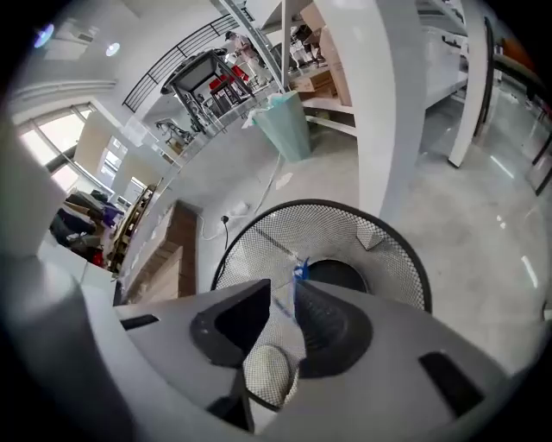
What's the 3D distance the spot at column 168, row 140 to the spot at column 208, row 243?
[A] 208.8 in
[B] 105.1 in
[A] 208.8 in
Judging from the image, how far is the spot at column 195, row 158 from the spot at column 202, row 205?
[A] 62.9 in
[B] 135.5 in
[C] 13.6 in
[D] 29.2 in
[C] 13.6 in
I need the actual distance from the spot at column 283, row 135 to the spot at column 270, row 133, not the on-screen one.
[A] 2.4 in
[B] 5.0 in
[A] 2.4 in
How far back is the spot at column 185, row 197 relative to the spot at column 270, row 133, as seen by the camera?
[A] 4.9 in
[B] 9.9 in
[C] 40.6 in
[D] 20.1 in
[B] 9.9 in
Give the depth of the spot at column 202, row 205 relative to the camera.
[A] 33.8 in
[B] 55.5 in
[A] 33.8 in
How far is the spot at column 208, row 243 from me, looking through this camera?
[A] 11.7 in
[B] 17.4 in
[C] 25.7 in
[C] 25.7 in
